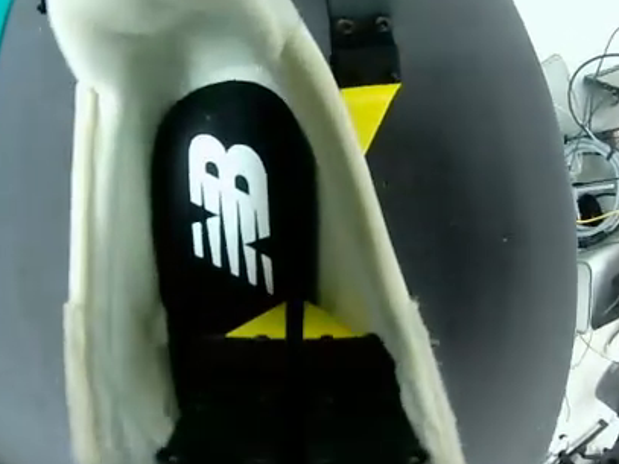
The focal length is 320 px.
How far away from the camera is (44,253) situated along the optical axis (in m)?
0.151

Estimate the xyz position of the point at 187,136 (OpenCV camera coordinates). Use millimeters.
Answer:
(-43, -33, 103)

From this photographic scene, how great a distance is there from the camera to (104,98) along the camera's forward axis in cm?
6.5

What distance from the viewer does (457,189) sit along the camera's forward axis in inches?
5.77

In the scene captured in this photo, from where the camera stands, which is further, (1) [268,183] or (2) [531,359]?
(2) [531,359]

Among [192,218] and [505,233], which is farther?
[505,233]

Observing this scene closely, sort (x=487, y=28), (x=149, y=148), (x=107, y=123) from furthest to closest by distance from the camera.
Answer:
(x=487, y=28), (x=149, y=148), (x=107, y=123)

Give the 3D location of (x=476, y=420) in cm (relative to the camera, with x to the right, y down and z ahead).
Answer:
(10.6, 12.2, 15.6)

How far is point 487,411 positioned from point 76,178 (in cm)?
23.3

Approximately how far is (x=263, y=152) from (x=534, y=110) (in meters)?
0.159

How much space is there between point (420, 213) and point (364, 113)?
0.221ft

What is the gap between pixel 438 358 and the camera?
15.3 centimetres

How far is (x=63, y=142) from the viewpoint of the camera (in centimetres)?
14.7

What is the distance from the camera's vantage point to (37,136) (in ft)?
0.481

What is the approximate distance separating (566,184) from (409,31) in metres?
0.131

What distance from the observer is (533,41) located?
142mm

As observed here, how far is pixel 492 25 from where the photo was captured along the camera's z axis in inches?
5.51

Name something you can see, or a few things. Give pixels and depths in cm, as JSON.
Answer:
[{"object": "black insole", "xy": [231, 215], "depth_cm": 11.0}]
